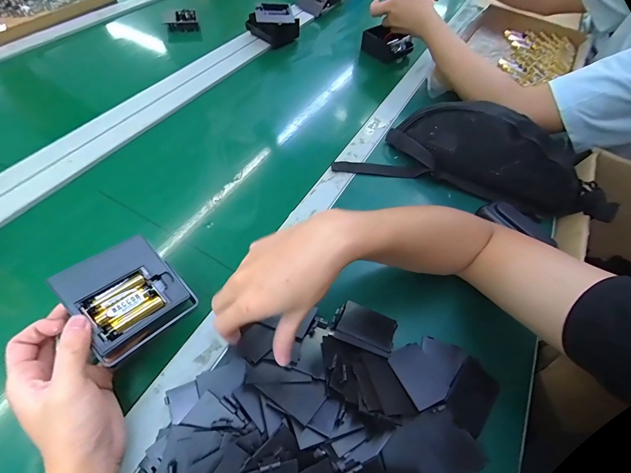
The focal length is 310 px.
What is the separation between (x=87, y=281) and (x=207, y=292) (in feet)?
0.43

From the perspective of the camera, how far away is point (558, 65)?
67.6 cm

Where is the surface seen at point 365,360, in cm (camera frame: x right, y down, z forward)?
(5.1, 12.6, 31.4)

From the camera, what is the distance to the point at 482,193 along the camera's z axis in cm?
47.8

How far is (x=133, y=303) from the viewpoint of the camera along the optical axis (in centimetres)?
29.1

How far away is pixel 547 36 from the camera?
762 millimetres

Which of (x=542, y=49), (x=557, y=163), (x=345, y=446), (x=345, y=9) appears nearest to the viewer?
(x=345, y=446)

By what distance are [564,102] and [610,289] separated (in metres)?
0.38

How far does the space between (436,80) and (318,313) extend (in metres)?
0.54

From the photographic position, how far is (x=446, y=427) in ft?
0.95

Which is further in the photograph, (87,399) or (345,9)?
(345,9)

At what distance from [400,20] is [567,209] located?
1.660ft

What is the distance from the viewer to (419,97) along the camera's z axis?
0.63m

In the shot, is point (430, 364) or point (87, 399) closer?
point (87, 399)

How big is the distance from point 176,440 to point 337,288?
0.685 feet

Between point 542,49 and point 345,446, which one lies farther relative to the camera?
point 542,49

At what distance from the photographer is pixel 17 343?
0.26 meters

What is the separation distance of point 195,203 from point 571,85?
627mm

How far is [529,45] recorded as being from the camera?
0.76 metres

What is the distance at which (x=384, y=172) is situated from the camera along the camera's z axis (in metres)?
0.50

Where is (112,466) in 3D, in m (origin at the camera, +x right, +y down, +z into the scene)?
(-0.156, 0.176, 0.239)

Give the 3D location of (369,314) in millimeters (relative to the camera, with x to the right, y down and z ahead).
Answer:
(62, 89, 355)

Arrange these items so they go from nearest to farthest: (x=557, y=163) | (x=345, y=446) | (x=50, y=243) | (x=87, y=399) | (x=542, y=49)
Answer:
(x=87, y=399)
(x=345, y=446)
(x=557, y=163)
(x=50, y=243)
(x=542, y=49)
